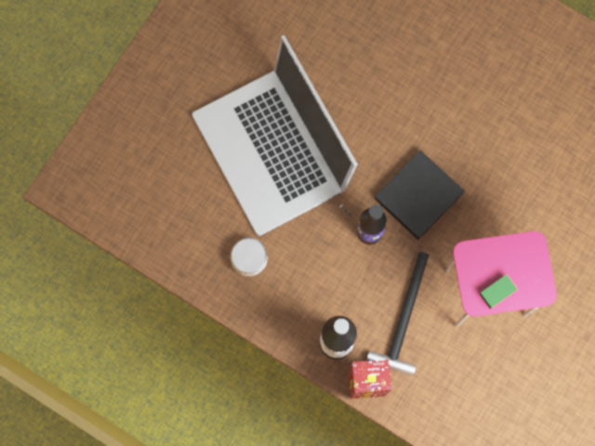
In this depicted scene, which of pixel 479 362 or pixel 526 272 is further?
pixel 479 362

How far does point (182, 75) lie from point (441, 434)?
3.419 feet

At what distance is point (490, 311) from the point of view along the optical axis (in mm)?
2666

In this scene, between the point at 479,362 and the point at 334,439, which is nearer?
the point at 479,362

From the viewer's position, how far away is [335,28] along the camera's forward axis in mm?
3085

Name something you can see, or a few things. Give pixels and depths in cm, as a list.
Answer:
- block (498,292): 264.7 cm
- laptop (277,144): 301.0 cm

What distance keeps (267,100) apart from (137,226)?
0.429 m

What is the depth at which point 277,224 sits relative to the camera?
9.746 ft

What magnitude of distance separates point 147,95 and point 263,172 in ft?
1.115

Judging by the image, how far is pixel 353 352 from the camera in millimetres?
2922

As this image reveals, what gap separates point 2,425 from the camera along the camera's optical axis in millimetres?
3652

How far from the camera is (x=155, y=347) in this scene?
145.68 inches

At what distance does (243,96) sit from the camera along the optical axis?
303.5 cm

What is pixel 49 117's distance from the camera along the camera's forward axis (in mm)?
3843

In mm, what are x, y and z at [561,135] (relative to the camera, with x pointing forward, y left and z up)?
(3032, -630, 209)

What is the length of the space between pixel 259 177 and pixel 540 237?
68.6 cm

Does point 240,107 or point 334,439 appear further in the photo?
point 334,439

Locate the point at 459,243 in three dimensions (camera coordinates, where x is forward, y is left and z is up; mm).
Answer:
(2696, -344, -44)
